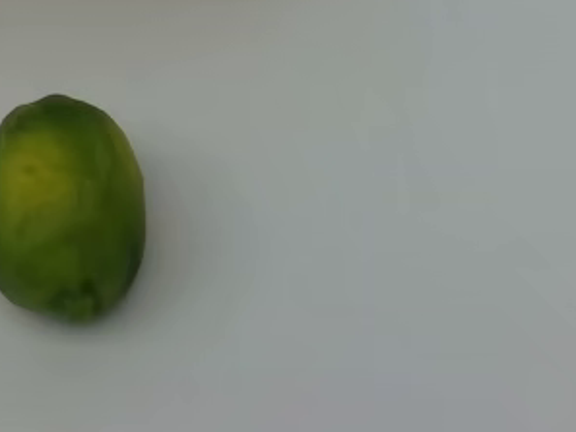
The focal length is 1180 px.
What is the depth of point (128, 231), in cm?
39.8
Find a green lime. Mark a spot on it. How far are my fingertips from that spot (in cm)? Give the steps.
Where the fingertips would meet: at (279, 353), depth ≈ 12.0 cm
Green lime: at (61, 206), depth ≈ 38.4 cm
Forward = object depth - fingertip depth = 38.4 - 12.0 = 26.4 cm
Right of the fingertips ≈ -6.6 cm
Down from the fingertips ≈ 1.8 cm
Distance = sqrt(forward^2 + right^2 + down^2) = sqrt(26.4^2 + (-6.6)^2 + 1.8^2) = 27.3 cm
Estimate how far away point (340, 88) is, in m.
0.501
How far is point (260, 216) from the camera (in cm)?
45.5
